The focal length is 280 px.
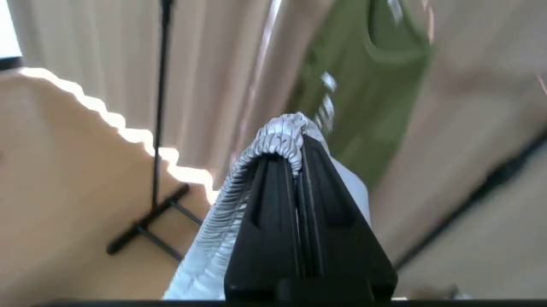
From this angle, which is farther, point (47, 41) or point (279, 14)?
point (47, 41)

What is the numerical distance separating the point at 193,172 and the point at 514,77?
1086 mm

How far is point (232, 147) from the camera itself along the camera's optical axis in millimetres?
1049

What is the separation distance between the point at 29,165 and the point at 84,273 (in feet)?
1.692

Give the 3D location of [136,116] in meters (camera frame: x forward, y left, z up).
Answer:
(1.142, 0.558, 0.150)

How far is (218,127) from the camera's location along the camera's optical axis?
1.003 m

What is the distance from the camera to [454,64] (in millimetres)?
635

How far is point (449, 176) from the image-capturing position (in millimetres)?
816

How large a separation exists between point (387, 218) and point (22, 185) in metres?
1.307

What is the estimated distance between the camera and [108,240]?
0.920 m

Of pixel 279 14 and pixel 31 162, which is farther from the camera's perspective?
pixel 31 162

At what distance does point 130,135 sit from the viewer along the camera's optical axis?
48.69 inches

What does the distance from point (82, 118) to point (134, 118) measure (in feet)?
1.020

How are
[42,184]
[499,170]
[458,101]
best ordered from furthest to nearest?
[42,184] → [458,101] → [499,170]

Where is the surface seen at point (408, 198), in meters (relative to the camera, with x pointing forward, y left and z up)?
(0.898, -0.445, -0.149)

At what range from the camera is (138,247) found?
927mm

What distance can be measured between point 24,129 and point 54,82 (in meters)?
0.235

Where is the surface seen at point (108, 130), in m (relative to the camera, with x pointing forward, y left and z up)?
(1.252, 0.742, 0.103)

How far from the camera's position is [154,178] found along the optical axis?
3.706 feet

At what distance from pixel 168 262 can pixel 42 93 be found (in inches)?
42.17

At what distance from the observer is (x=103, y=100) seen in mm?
1162

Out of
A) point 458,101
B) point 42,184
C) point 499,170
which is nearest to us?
point 499,170

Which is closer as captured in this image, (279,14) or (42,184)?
(279,14)
